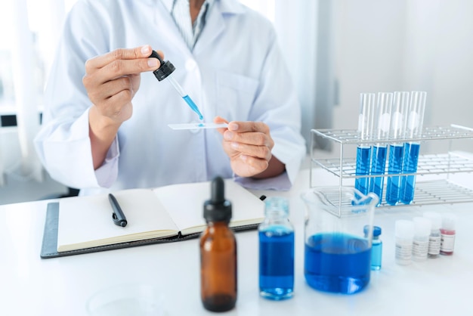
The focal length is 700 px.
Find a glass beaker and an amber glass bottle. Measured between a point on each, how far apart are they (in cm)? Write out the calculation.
Glass beaker: pixel (338, 238), depth ≈ 67.6 cm
Amber glass bottle: pixel (218, 252), depth ≈ 62.1 cm
Offset in the image plane ≈ 11.5 cm
Depth offset = 67.6 − 62.1 = 5.5 cm
Distance = √(offset in the image plane² + depth offset²) = √(11.5² + 5.5²) = 12.7 cm
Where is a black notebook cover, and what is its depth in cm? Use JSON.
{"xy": [52, 237], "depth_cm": 81.0}
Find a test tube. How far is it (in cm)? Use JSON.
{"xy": [397, 146], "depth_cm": 84.9}
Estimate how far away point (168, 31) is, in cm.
107.2
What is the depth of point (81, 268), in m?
0.740
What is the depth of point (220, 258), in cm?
62.3
